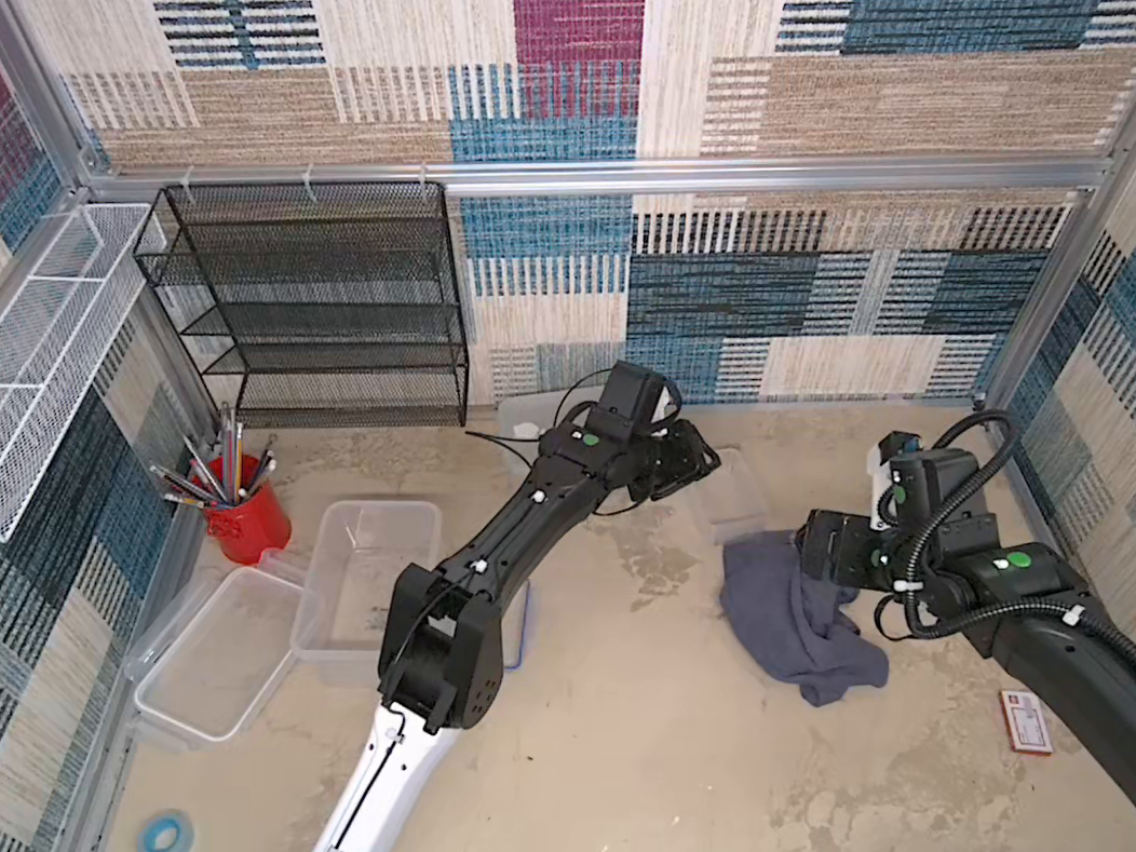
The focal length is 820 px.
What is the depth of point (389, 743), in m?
0.677
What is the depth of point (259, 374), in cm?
117.3
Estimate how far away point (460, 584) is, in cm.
66.5
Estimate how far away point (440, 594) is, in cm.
68.5
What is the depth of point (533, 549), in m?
0.718
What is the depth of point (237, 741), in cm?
91.9
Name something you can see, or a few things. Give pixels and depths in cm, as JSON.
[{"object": "black mesh shelf rack", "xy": [314, 316], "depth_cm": 113.7}, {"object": "red pen cup", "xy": [247, 526], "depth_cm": 100.5}, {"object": "blue tape roll", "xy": [165, 839], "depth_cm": 84.7}]
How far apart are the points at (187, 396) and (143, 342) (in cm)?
10.5
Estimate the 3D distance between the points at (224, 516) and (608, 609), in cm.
47.7
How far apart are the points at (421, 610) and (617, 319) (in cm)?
62.0
